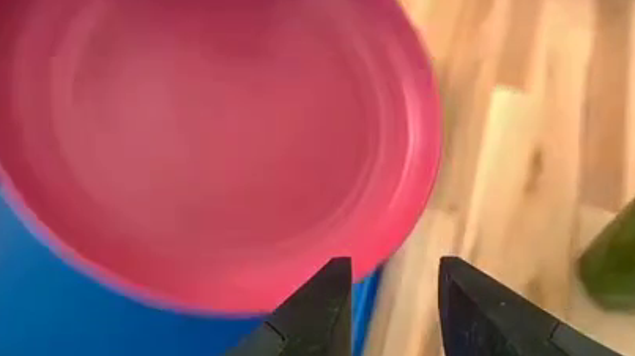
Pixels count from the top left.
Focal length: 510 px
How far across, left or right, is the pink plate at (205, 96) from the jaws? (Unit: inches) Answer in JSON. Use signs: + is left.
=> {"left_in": 3.9}
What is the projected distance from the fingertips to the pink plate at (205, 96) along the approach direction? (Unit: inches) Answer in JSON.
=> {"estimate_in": 7.9}
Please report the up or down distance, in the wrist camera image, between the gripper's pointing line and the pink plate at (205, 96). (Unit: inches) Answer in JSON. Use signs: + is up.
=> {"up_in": 0.3}
